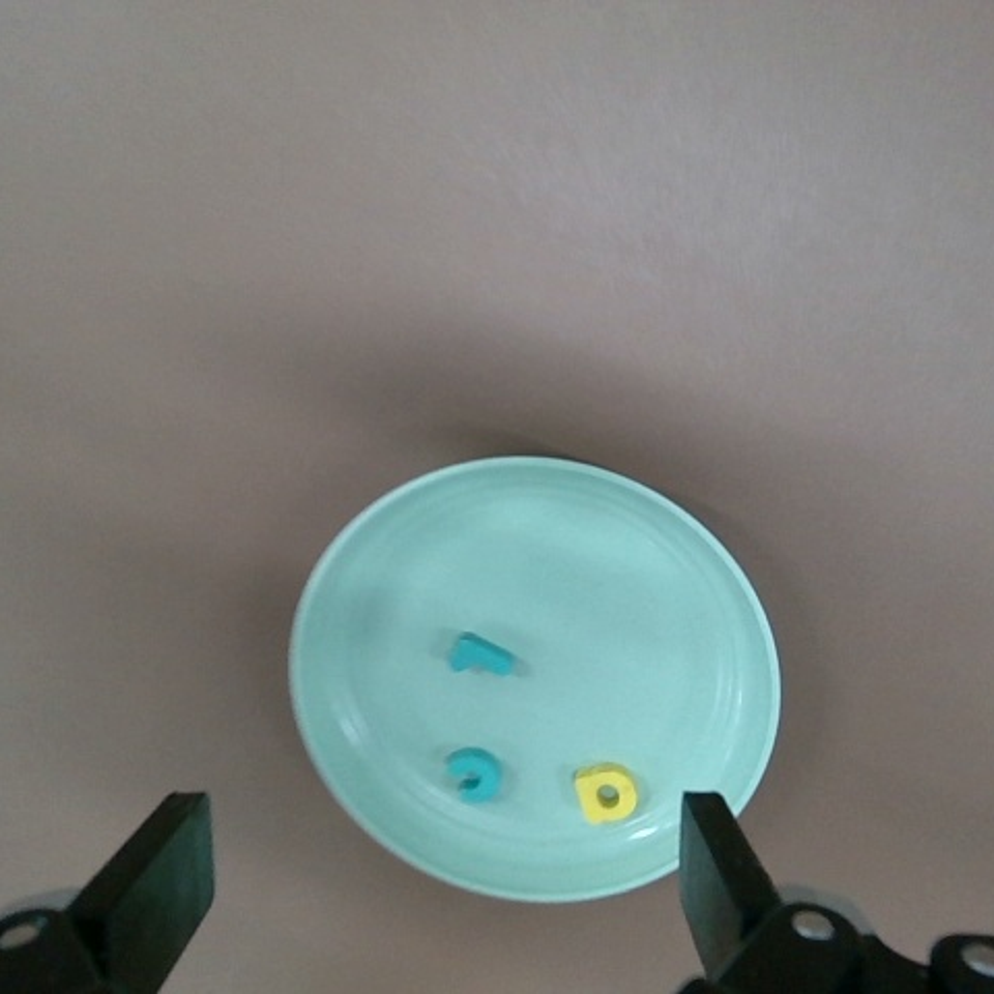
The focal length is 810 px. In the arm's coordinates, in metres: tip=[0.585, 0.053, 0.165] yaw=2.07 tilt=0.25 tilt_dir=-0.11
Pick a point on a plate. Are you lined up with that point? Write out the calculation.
Plate: pixel (659, 601)
Going straight down, the gripper lands at: (535, 534)
Error right in the picture ≈ 0.051 m
Error up in the picture ≈ -0.028 m
Picture right, in the arm's axes = (cos(yaw), sin(yaw)) = (cos(2.07), sin(2.07)) = (-0.479, 0.878)
Picture up, in the arm's axes = (-sin(yaw), cos(yaw)) = (-0.878, -0.479)
Move = error right × picture right + error up × picture up = 0.051 × (-0.479, 0.878) + (-0.028) × (-0.878, -0.479) = (0.000, 0.058) m
New position = tip + move = (0.585, 0.053) + (0.000, 0.058) = (0.585, 0.111) m
Length of the move = √(0.000² + 0.058²) = 0.058 m
Lined up (within 0.02 m)? 0.058 ≥ 0.02, so no
